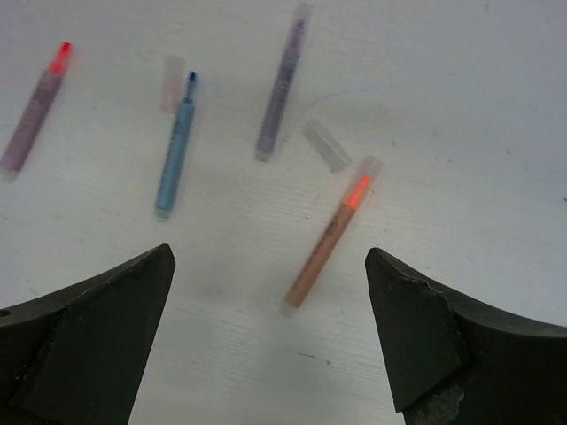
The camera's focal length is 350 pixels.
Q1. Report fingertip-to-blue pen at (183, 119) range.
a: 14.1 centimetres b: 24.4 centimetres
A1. a

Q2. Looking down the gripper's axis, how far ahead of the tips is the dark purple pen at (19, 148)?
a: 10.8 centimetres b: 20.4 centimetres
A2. a

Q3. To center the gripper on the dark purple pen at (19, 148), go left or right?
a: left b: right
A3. a

